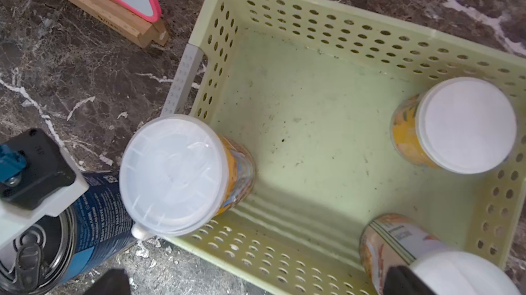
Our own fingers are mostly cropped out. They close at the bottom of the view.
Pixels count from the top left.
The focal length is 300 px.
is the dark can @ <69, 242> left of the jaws yes
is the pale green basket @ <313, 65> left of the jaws no
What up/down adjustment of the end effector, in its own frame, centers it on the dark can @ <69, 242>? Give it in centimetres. Shift 8.4 cm down.
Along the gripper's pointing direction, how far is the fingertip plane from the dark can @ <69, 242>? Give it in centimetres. The dark can @ <69, 242> is 9.1 cm ahead.
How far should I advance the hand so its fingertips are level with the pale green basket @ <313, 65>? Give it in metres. I'd say 0.240 m.
